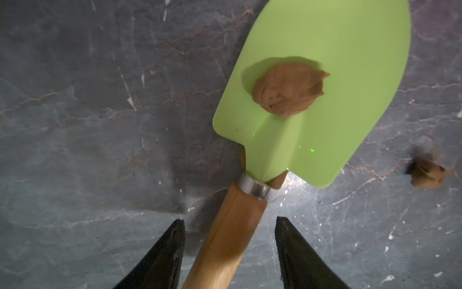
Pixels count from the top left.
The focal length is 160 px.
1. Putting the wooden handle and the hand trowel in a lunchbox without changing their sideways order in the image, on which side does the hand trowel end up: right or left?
right
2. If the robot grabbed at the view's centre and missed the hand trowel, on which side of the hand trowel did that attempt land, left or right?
left
